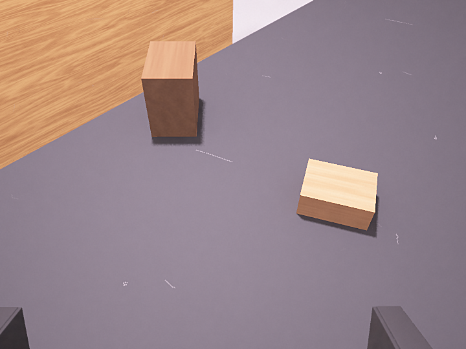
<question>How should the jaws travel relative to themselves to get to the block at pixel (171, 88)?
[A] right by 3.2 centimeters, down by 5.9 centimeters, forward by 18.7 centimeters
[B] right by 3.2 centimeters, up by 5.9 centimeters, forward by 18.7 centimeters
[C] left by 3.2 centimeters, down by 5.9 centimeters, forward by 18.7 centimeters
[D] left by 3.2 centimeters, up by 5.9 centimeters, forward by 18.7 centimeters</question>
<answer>[D]</answer>
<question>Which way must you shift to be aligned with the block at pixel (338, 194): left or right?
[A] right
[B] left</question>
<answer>[A]</answer>
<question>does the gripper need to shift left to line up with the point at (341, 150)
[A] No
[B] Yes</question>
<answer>[A]</answer>
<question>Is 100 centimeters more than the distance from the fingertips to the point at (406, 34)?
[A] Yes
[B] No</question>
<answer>[A]</answer>
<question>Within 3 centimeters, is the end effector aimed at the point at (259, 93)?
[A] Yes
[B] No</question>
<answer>[B]</answer>
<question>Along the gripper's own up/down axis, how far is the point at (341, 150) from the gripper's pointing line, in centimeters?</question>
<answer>Up by 1.0 centimeters.</answer>
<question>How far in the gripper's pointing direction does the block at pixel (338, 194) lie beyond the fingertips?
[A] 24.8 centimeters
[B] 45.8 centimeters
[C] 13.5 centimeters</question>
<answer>[C]</answer>
